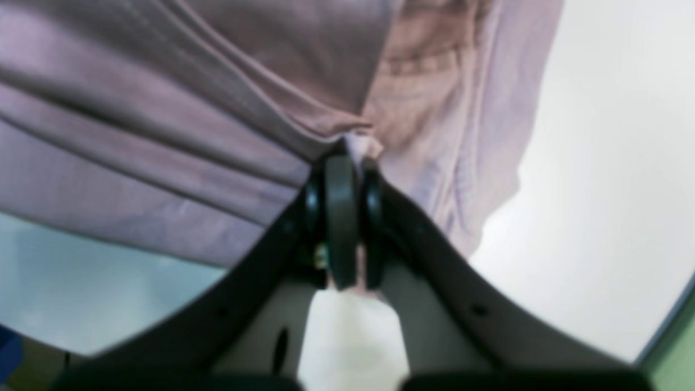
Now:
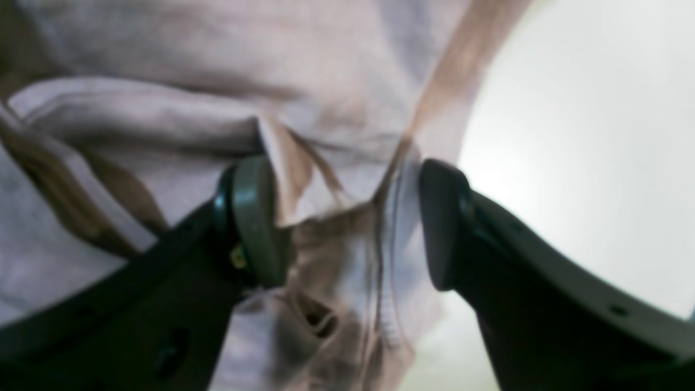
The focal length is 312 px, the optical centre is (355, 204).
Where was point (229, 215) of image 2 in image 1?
on the gripper
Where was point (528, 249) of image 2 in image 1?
on the gripper
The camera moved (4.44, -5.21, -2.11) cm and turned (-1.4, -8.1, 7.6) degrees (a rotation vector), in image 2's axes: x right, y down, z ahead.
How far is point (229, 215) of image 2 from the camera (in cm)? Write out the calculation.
Same point in image 1: it moves with the camera, so can't triangulate
Estimated depth ≈ 8.3 cm
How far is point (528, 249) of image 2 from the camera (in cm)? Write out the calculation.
Same point in image 1: it moves with the camera, so can't triangulate
Estimated depth ≈ 6.7 cm
